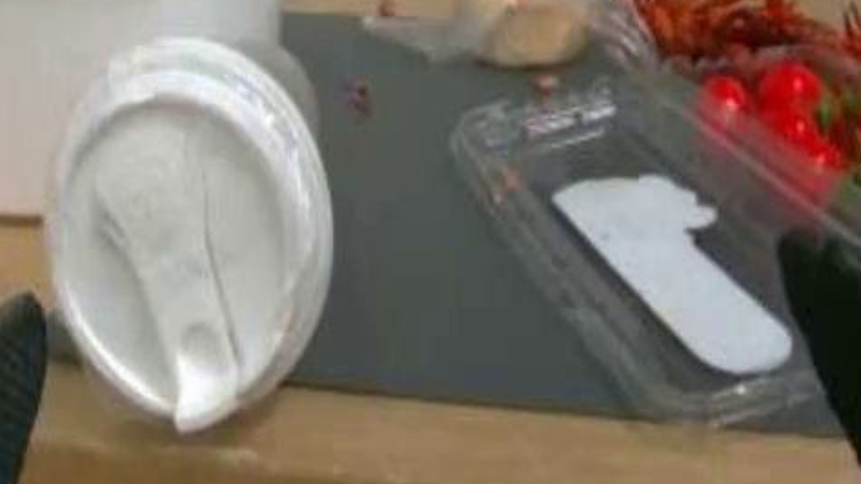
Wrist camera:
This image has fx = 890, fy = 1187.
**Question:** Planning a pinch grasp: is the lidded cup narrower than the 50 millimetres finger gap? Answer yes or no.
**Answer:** no

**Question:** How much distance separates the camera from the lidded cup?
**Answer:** about 255 millimetres

